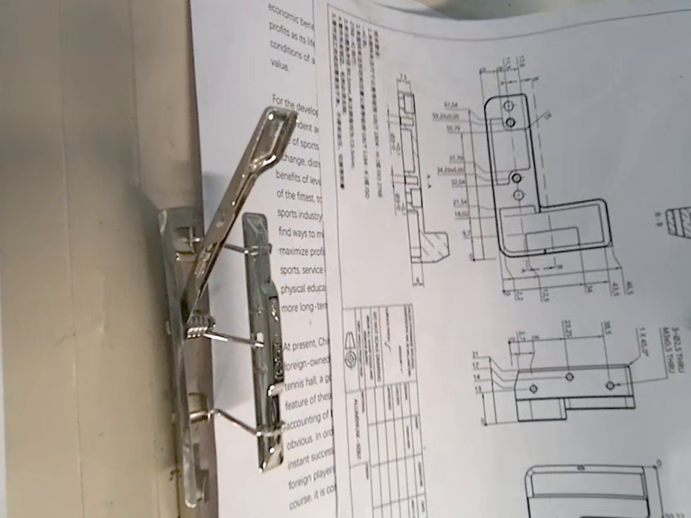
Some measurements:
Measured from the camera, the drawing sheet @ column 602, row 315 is 25.0 cm away.
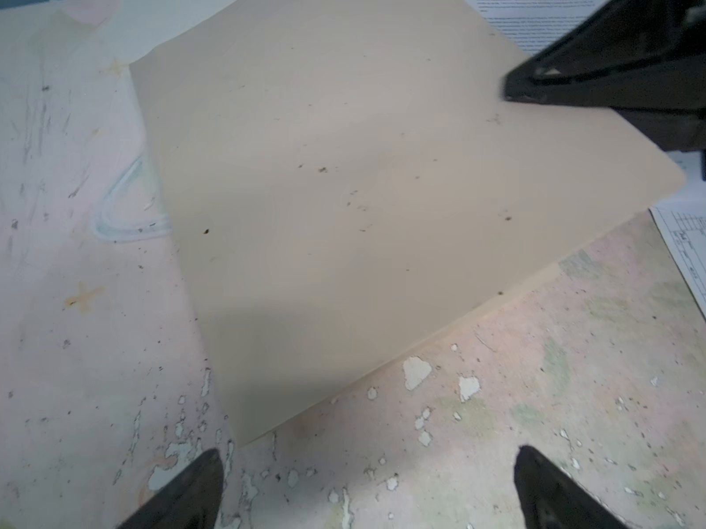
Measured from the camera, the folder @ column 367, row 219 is 16.2 cm away.
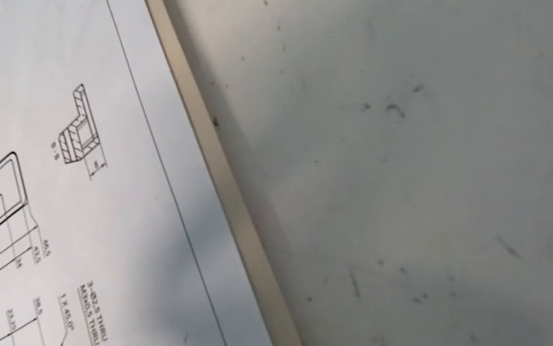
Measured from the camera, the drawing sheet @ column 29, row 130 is 14.6 cm away.
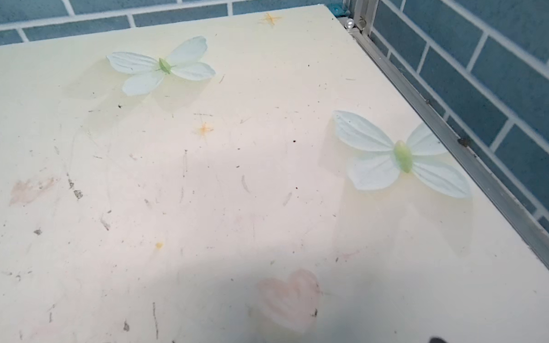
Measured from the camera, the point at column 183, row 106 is 27.6 cm away.
